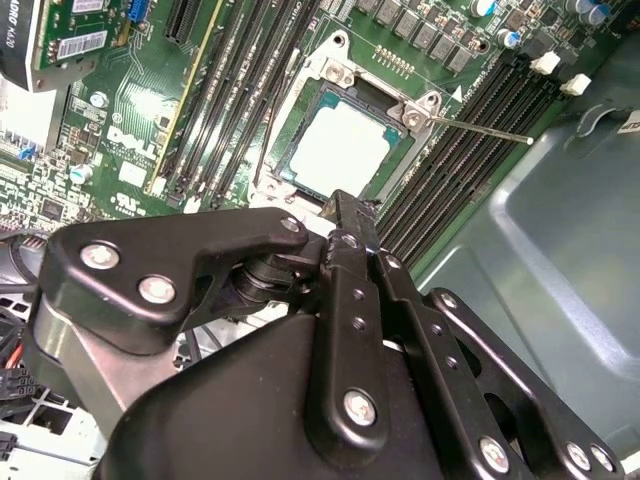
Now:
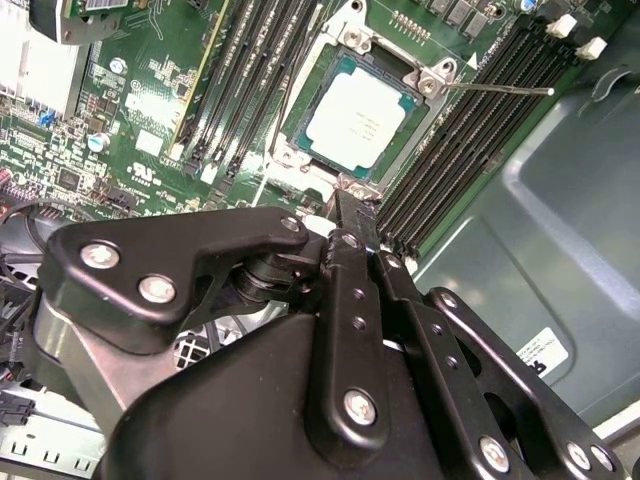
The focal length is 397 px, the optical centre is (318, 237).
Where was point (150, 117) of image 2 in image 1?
[132, 149]
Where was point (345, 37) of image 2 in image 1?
[327, 72]
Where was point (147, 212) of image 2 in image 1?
hidden
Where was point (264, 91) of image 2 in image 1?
[247, 124]
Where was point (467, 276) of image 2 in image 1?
hidden
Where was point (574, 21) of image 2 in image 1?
[558, 58]
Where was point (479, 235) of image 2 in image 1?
[466, 266]
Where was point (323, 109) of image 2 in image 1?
[306, 142]
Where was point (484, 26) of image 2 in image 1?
[468, 61]
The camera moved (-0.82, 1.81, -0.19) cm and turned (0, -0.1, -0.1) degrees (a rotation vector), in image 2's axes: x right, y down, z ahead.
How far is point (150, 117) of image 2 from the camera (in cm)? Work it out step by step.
In image 1: (132, 149)
Lens distortion: small
Without the rotation = (132, 149) rotated by (0, 0.1, 0.1) degrees = (133, 149)
Parallax in y = 149 − 117 = 32 px
Pixels from centre = 149 − 237 = -88 px
Depth = (focal length × move down − pixels from centre × move ahead) ÷ parallax = (397 × 1.81 − (-88) × (-0.19)) ÷ 32 = (718.57 − 16.72) ÷ 32 = 701.85 ÷ 32 = 21.9 cm
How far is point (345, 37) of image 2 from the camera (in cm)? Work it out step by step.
In image 1: (327, 72)
Lens distortion: small
Without the rotation = (327, 72) rotated by (0, 0.1, 0.1) degrees = (328, 72)
Parallax in y = 72 − 37 = 35 px
Pixels from centre = 72 − 237 = -165 px
Depth = (focal length × move down − pixels from centre × move ahead) ÷ parallax = (397 × 1.81 − (-165) × (-0.19)) ÷ 35 = (718.57 − 31.35) ÷ 35 = 687.22 ÷ 35 = 19.6 cm
